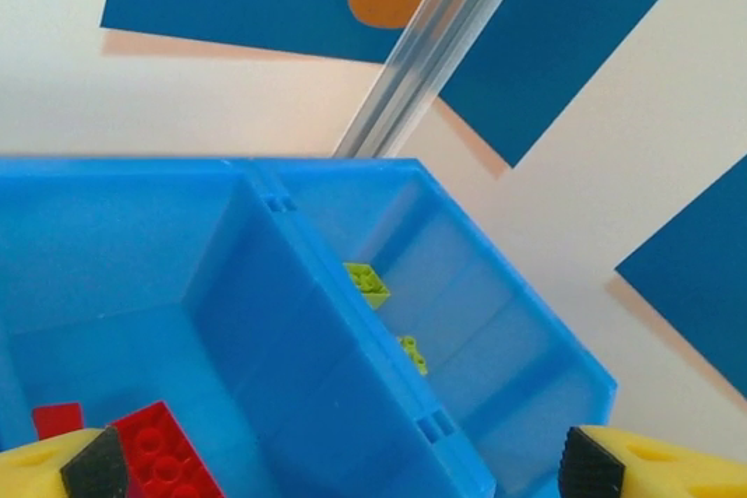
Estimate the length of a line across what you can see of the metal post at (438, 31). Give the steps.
Actual size ≈ 5.4 cm
Edges: (414, 15), (468, 51)
Size in pixels = √((468 - 414)² + (51 - 15)²) = 65 px
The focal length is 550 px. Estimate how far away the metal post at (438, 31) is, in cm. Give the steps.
Distance from the camera = focal length × actual size / size in pixels = 550 × 5.4 / 65 = 45.7 cm
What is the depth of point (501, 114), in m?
0.452
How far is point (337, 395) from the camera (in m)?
0.257
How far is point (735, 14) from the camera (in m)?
0.342
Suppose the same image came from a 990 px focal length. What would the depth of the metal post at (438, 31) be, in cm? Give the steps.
Distance from the camera = focal length × actual size / size in pixels = 990 × 5.4 / 65 = 82.2 cm
